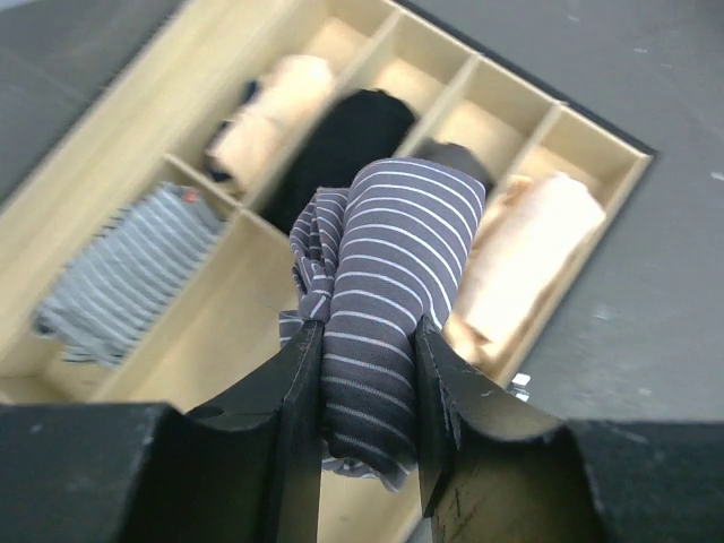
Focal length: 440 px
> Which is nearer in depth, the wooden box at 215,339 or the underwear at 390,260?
the underwear
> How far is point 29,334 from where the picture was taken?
approximately 9.7 inches
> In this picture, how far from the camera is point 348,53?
approximately 12.3 inches
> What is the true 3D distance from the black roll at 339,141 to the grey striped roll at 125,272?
approximately 5.4 inches
